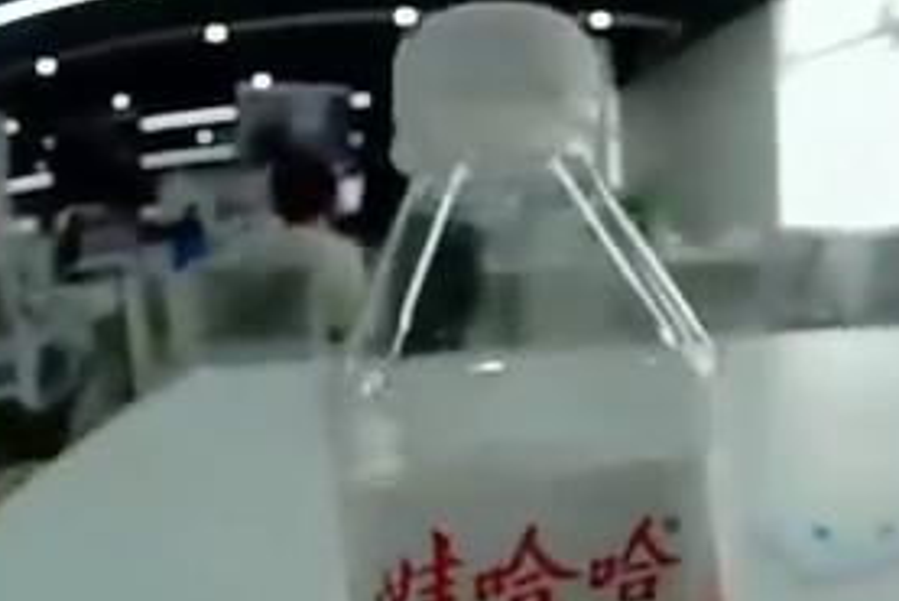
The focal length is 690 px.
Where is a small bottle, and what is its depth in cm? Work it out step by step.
Pixel: (520, 410)
Edge pixels: (334, 430), (710, 407)
Size in pixels = √((710 - 334)² + (430 - 407)²) = 377 px
Actual size ≈ 4.6 cm
Depth = focal length × actual size / size in pixels = 690 × 4.6 / 377 = 8.4 cm
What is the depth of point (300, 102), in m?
2.80
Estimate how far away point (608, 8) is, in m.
4.78
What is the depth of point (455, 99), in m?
0.09
